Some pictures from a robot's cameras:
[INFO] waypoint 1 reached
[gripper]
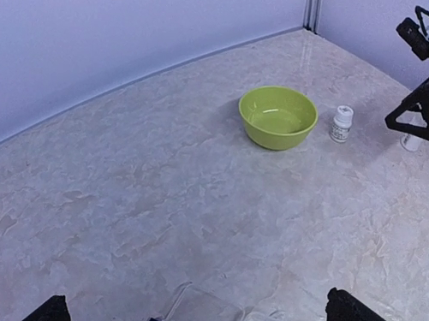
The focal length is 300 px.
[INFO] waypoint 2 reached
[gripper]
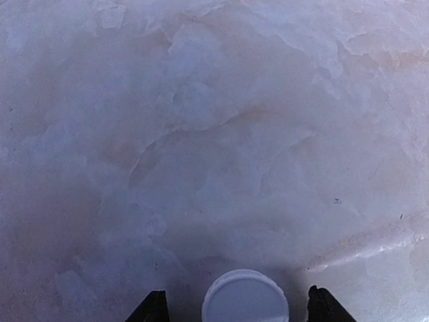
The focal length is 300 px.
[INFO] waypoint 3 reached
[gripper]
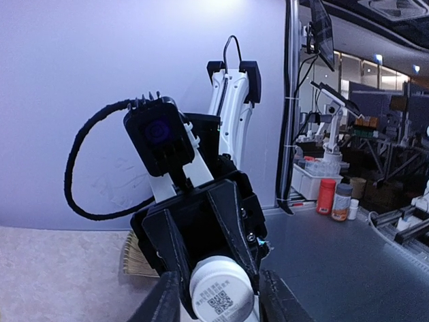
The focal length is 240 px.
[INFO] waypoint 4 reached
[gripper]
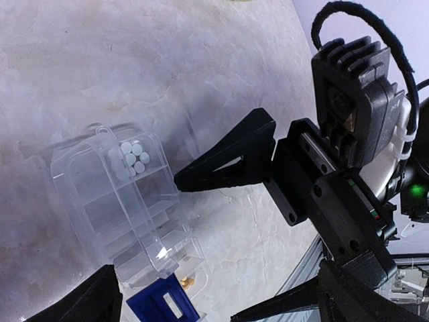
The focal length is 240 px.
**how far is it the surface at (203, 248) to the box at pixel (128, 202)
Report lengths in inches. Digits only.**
3

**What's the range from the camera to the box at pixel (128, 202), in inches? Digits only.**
6

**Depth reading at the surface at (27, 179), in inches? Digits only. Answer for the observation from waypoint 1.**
16

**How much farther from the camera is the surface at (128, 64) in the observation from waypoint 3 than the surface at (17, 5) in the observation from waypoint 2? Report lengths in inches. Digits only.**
17

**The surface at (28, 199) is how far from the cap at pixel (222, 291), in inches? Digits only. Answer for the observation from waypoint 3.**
30

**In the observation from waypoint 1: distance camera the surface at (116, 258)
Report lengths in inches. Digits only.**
13

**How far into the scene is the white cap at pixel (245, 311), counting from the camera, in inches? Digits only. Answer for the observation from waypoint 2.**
3

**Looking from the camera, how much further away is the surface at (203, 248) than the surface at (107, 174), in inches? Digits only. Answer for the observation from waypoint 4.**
2

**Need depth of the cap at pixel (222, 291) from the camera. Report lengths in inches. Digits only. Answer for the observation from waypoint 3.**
3

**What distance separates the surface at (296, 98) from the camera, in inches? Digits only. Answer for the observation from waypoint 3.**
27

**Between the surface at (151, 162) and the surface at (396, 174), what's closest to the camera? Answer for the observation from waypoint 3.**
surface at (151, 162)

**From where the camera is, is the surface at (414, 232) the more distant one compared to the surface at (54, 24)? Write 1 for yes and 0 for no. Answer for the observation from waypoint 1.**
0

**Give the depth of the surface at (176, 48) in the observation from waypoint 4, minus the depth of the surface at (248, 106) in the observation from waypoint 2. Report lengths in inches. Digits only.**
3

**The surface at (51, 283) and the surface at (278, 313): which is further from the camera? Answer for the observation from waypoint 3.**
surface at (51, 283)

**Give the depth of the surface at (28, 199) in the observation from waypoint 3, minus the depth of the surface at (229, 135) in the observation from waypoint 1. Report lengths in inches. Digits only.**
5

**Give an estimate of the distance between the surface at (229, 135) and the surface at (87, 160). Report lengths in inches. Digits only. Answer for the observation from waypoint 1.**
8

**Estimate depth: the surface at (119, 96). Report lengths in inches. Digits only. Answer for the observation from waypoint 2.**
5

